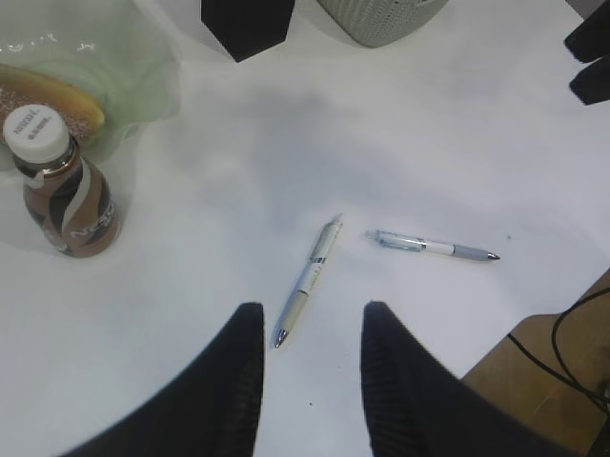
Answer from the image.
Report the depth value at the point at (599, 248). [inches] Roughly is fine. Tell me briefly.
22 in or so.
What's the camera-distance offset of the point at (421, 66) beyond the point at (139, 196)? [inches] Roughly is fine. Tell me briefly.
Roughly 6 in farther from the camera.
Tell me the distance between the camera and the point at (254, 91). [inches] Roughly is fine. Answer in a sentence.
It's roughly 21 in from the lens.
